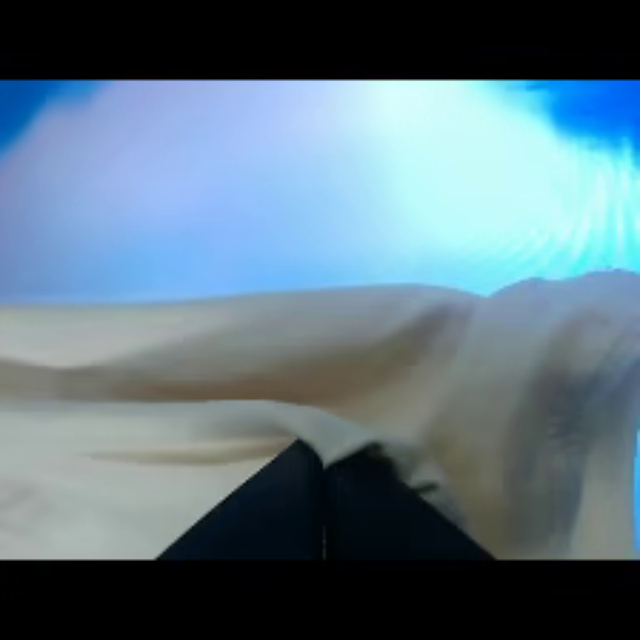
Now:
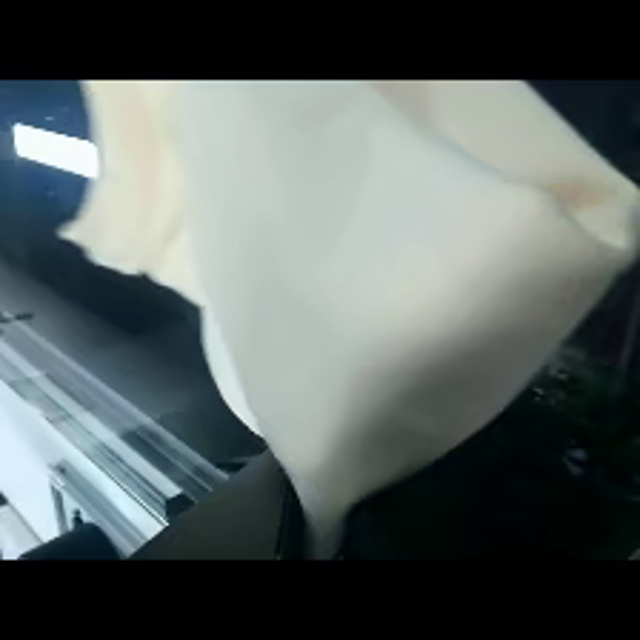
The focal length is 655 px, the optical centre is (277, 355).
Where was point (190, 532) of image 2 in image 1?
on the gripper
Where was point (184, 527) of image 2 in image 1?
on the gripper
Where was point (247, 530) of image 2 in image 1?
on the gripper
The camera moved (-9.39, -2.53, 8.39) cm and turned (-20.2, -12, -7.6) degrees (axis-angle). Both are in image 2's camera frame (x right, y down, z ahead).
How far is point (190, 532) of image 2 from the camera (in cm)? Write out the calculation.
Same point in image 1: it moves with the camera, so can't triangulate
Depth: about 10.8 cm
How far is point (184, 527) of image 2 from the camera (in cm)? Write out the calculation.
Same point in image 1: it moves with the camera, so can't triangulate
Depth: about 11.2 cm
